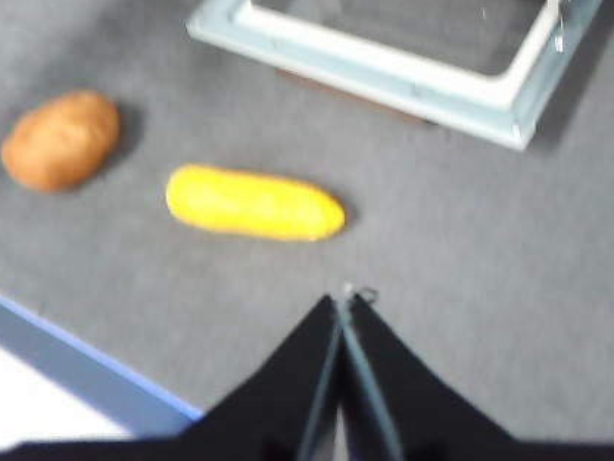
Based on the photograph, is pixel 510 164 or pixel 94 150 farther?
pixel 94 150

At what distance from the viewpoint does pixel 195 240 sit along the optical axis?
509 millimetres

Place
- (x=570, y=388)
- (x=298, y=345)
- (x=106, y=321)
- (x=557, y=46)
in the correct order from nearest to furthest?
(x=298, y=345) → (x=570, y=388) → (x=557, y=46) → (x=106, y=321)

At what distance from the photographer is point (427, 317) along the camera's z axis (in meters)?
0.440

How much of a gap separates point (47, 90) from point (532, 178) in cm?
43.1

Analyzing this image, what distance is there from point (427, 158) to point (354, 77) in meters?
0.081

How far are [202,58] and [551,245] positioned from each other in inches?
13.11

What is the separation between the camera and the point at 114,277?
0.516 meters

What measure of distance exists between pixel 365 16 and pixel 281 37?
88mm

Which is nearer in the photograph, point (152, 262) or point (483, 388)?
point (483, 388)

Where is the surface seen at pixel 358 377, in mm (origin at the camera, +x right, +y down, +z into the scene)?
(8, 23, 103)

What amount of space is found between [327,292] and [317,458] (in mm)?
364

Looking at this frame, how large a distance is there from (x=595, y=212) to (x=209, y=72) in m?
0.332

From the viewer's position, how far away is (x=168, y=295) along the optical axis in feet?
1.636

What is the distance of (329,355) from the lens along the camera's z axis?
106 millimetres

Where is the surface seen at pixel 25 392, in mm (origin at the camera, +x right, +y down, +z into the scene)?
(-203, 116, 505)

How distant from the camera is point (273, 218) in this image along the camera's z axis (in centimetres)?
46.0

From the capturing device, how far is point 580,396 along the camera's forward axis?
0.397 metres

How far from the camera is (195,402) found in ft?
1.518

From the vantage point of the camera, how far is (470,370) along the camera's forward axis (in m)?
0.420

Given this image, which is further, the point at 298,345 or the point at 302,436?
the point at 298,345

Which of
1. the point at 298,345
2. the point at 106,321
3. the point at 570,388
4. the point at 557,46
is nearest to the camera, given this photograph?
the point at 298,345

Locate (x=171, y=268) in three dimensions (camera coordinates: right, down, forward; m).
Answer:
(-0.101, 0.028, 0.506)
